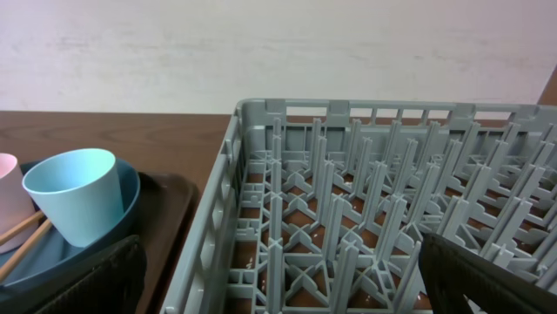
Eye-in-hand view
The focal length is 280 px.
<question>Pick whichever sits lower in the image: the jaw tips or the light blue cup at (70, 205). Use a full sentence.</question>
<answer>In the image, the jaw tips appear lower than the light blue cup at (70, 205).</answer>
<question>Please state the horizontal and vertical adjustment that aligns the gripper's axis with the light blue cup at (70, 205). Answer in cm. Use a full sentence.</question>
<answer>It's 18.6 cm to the left and 7.5 cm down in the gripper's frame.</answer>
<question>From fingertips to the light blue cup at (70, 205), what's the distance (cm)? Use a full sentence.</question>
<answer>The separation between the fingertips and the light blue cup at (70, 205) measures 24.4 cm.</answer>
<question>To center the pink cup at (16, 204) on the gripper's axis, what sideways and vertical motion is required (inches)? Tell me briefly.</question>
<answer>It's 10.1 in to the left and 3.4 in down.</answer>
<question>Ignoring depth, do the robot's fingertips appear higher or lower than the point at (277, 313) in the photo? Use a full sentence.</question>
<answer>The robot's fingertips are higher in the photo.</answer>
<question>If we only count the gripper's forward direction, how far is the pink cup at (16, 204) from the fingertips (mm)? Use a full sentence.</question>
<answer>Depth-wise, along the approach, the pink cup at (16, 204) lies in front of the fingers by 157 mm.</answer>
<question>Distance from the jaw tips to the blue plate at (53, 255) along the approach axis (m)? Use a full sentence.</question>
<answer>The axial distance from the jaws to the blue plate at (53, 255) is 0.143 m.</answer>
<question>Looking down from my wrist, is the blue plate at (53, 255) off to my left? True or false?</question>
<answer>True.</answer>
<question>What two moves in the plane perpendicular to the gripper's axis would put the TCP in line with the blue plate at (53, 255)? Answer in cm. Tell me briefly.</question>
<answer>Shift 22.7 cm to the left and 14.0 cm down.</answer>
